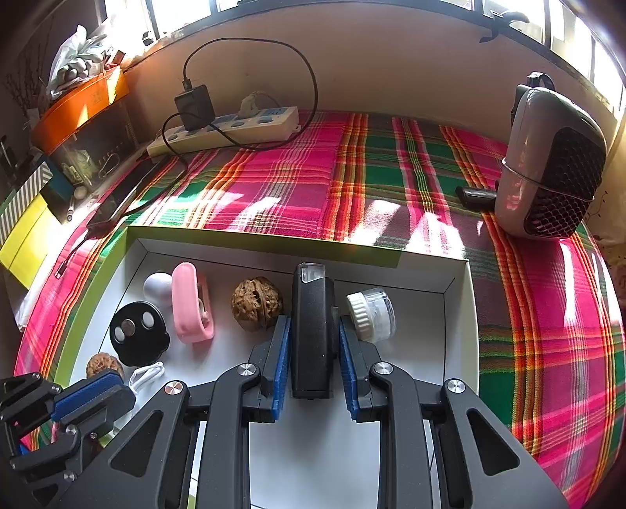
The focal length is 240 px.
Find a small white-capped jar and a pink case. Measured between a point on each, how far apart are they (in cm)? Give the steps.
Small white-capped jar: at (370, 315), depth ~ 10.5 cm
Pink case: at (190, 307), depth ~ 12.0 cm
Difference across the image ~ 9.3 cm
Depth difference = 12.0 - 10.5 = 1.5 cm
Distance = sqrt(difference across the image**2 + depth difference**2) = sqrt(9.3**2 + 1.5**2) = 9.4 cm
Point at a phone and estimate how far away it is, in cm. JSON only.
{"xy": [125, 195], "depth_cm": 23.6}
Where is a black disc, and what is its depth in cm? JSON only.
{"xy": [137, 333], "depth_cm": 11.5}
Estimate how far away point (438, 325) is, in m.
0.122
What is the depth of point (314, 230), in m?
0.177
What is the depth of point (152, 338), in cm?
11.8
